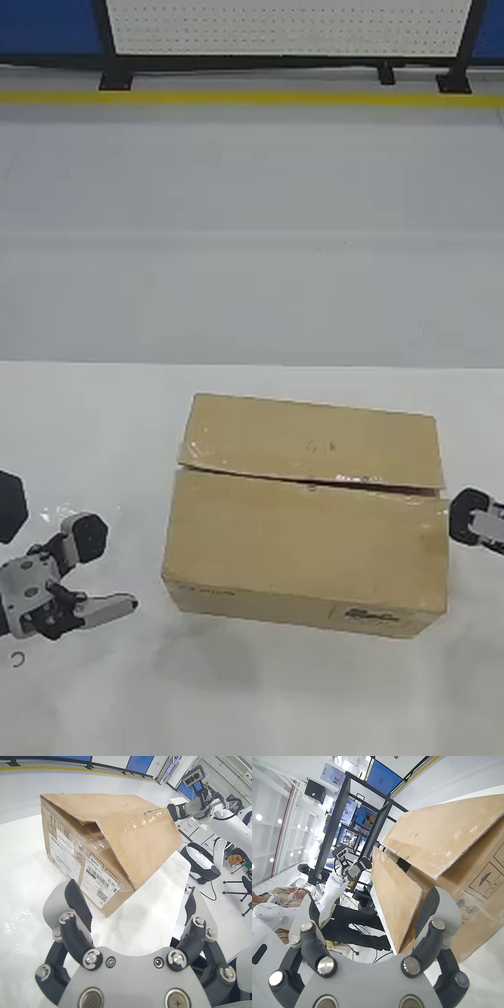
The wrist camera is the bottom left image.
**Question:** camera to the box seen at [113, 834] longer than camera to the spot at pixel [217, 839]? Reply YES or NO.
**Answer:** NO

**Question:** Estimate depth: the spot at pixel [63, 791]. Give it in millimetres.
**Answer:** 1624

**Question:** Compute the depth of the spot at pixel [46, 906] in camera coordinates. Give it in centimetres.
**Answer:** 8.4

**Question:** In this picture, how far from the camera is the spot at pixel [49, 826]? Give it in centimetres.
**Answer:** 22.7

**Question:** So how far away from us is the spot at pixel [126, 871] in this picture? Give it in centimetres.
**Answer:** 17.3

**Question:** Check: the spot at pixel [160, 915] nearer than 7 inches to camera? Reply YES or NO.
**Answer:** NO

